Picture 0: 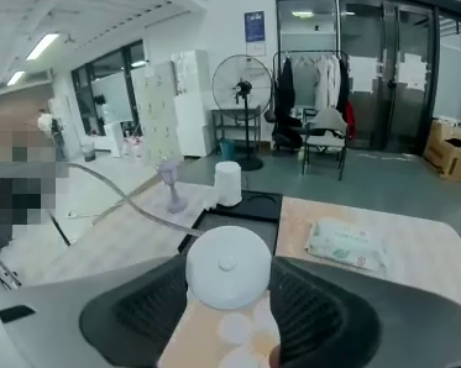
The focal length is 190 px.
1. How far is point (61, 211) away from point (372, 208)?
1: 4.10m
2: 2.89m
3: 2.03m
1
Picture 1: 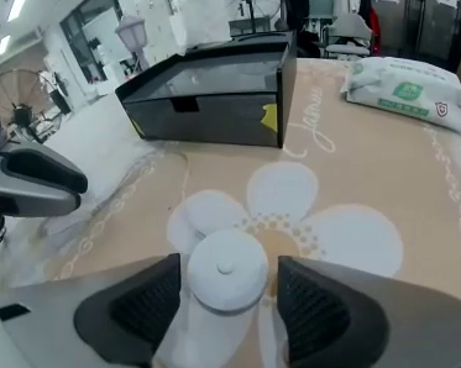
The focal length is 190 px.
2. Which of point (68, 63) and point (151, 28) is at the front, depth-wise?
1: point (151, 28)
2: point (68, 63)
1
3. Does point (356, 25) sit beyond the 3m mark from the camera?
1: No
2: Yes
1
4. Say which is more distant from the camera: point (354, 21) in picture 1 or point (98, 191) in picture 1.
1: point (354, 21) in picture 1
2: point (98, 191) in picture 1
1
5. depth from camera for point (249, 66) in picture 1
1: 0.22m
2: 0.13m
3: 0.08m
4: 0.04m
1
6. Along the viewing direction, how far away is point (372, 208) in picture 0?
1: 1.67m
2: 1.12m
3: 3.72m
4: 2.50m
1
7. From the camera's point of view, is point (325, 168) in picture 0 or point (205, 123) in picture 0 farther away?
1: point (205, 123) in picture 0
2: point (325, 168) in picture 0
1
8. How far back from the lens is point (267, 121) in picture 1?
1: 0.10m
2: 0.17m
2
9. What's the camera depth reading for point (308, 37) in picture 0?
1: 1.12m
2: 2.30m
2
